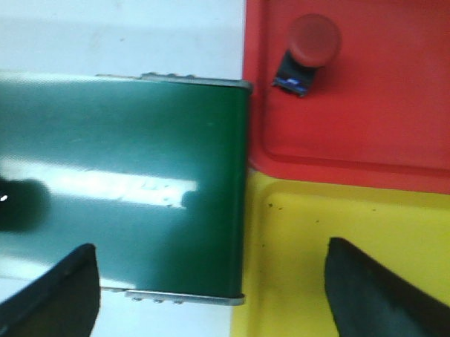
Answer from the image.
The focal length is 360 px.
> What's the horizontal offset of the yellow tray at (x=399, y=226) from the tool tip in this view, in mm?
right 161 mm
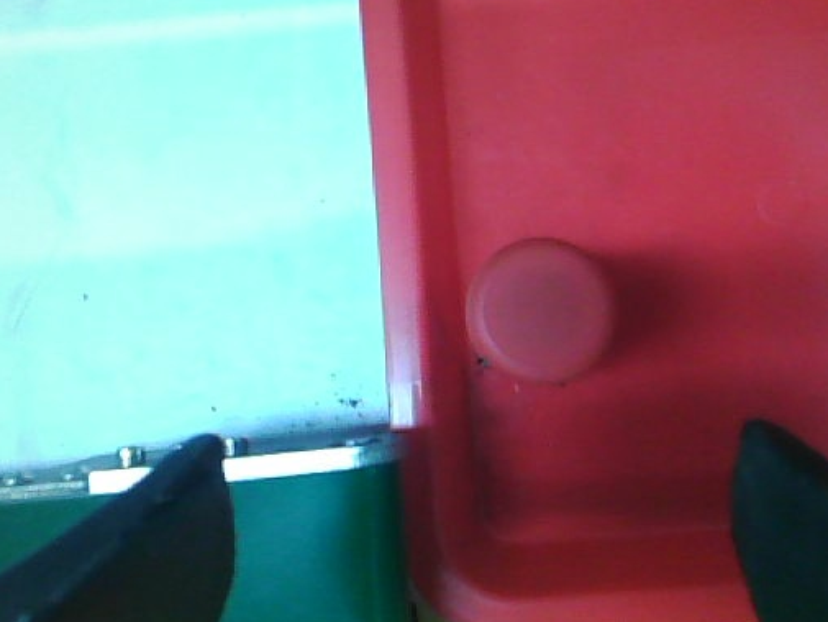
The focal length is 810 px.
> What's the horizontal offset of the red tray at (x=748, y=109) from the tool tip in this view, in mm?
right 91 mm
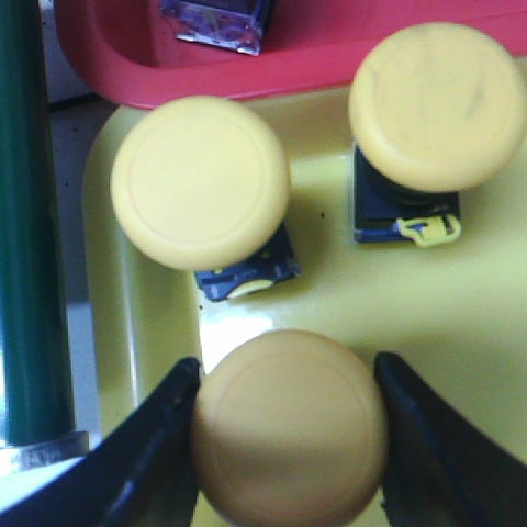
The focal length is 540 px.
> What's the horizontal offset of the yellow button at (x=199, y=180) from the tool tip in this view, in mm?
left 21 mm
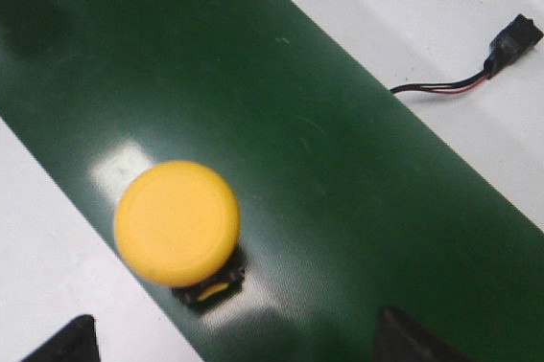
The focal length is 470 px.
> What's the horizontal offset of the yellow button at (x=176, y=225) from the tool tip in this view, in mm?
left 21 mm
